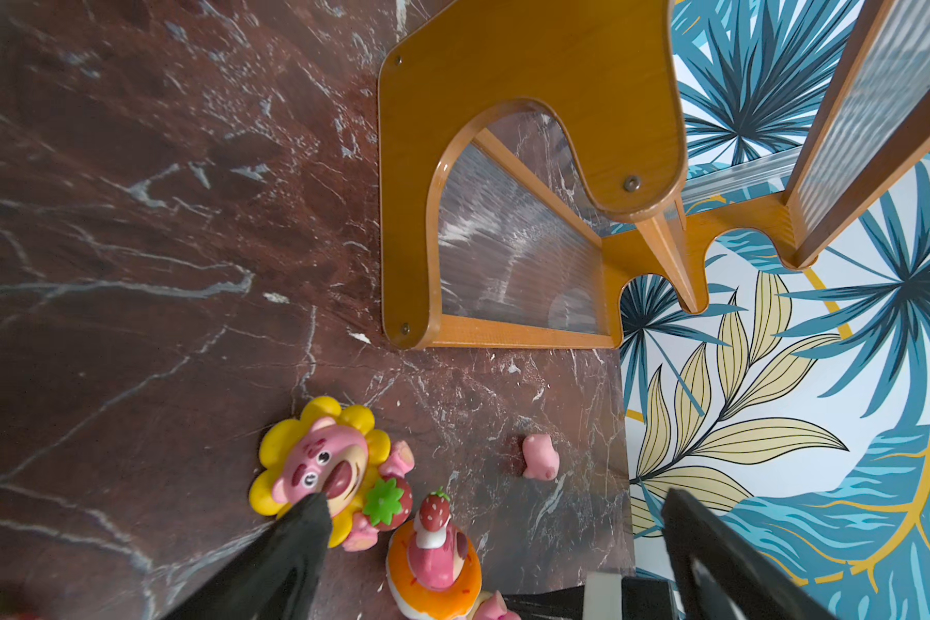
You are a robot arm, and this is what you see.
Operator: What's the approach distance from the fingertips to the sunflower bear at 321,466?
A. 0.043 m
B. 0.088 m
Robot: A
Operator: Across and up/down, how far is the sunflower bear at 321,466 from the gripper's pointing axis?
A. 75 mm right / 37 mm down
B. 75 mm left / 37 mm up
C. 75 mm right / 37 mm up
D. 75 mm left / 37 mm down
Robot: D
